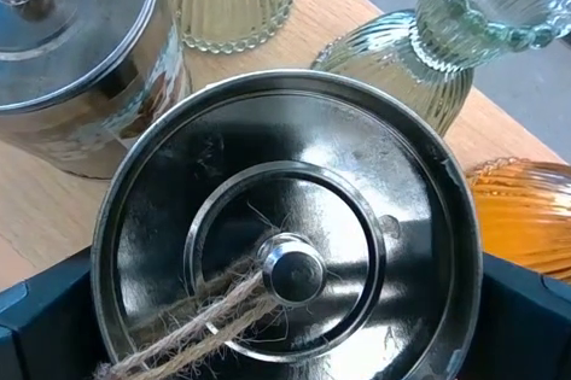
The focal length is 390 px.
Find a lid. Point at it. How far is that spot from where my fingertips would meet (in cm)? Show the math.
Where the fingertips would meet: at (279, 252), depth ≈ 10.9 cm
Lid: at (312, 174), depth ≈ 7.8 cm
Forward = object depth - fingertip depth = 7.8 - 10.9 = -3.1 cm
Right of the fingertips ≈ 0.3 cm
Down from the fingertips ≈ -2.1 cm
Straight-line distance = √(forward² + right² + down²) = √((-3.1)² + 0.3² + (-2.1)²) = 3.8 cm
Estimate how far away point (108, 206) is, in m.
0.07
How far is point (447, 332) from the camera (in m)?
0.08
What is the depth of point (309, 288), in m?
0.07
